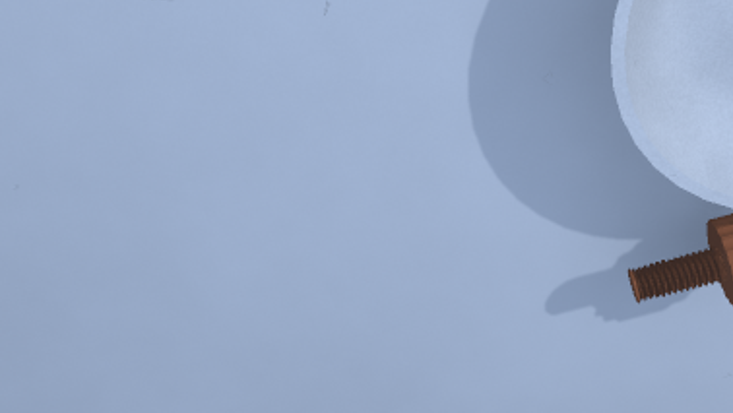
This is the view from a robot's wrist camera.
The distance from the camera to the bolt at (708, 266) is 22.4 cm.
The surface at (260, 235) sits 24.1 cm from the camera.
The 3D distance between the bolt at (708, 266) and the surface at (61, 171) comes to 17.4 cm.
